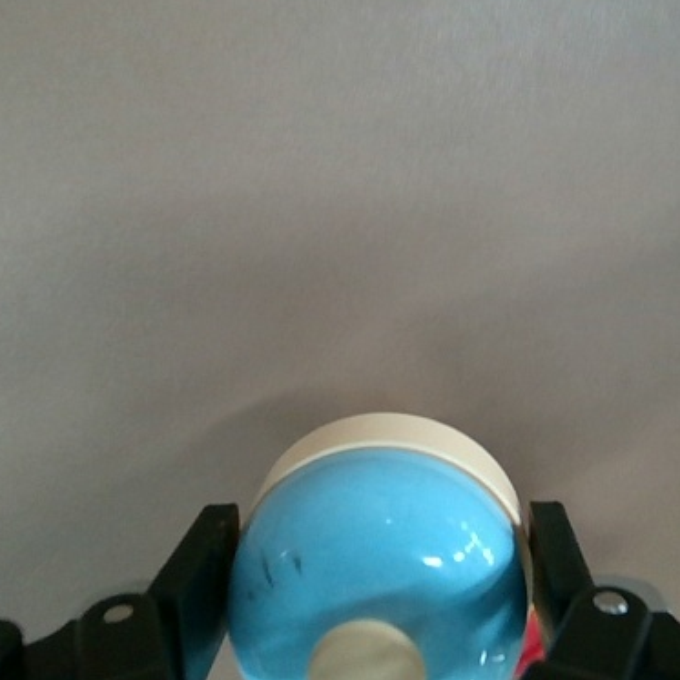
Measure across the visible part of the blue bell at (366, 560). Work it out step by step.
Actual size ≈ 5.6 cm
Opposite edges: (234, 560), (529, 560)
Apparent size = 529 - 234 = 295 px
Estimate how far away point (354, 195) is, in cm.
22.0
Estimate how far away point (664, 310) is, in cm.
23.5
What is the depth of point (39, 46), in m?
0.204
